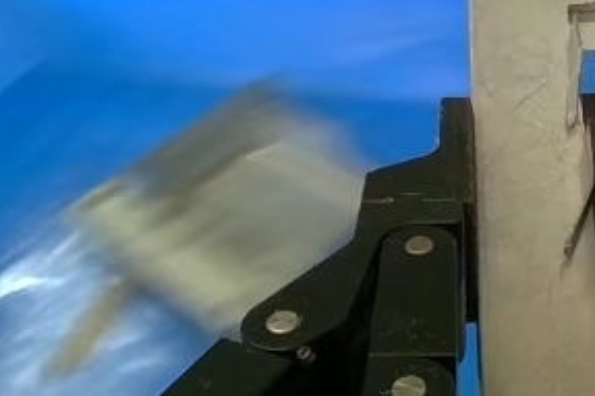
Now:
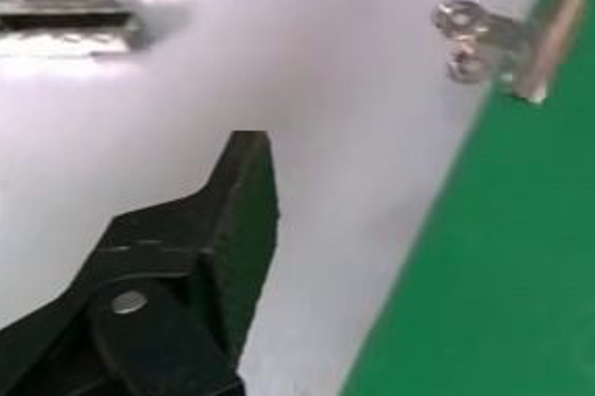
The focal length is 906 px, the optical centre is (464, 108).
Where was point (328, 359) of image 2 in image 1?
out of view
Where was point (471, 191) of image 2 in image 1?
out of view
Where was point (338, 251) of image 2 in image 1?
out of view
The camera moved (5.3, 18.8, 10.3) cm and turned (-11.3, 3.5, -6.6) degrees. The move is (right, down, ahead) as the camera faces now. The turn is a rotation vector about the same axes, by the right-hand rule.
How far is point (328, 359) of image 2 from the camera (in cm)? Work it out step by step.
Same point in image 1: out of view, so can't triangulate
Depth by eye: about 40.2 cm
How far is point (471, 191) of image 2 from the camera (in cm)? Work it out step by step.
Same point in image 1: out of view, so can't triangulate
Depth by eye: about 34.5 cm
